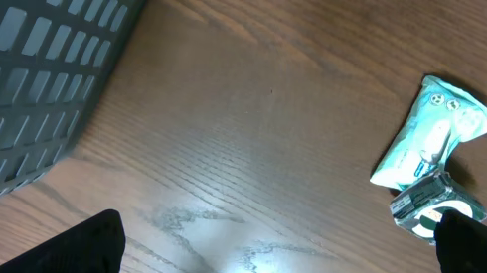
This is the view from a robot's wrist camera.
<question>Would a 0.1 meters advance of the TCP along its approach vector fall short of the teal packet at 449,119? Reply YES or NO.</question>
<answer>YES</answer>
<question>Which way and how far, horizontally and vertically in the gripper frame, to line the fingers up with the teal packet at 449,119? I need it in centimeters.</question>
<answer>right by 16.8 and down by 6.8</answer>
